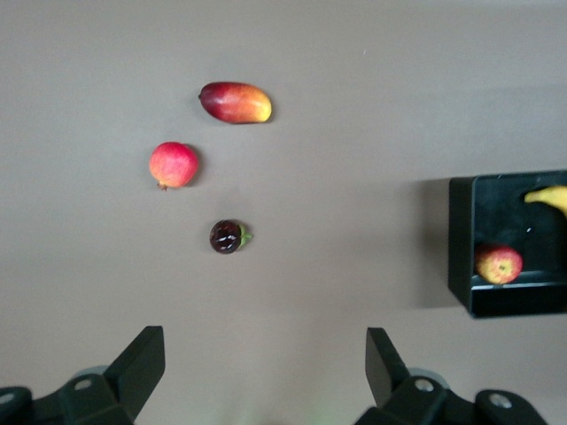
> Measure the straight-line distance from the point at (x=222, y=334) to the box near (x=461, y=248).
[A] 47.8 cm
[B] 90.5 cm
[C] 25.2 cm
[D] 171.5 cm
[A]
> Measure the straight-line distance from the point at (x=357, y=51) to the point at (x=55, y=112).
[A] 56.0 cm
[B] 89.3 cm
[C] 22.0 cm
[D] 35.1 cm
[A]
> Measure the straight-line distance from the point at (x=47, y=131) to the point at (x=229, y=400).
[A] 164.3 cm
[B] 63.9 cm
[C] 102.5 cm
[B]
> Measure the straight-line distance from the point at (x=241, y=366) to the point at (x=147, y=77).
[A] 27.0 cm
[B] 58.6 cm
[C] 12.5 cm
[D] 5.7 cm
[B]
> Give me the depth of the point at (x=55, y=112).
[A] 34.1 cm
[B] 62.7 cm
[B]
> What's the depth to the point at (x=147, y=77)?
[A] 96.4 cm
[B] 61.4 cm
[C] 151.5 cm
[B]
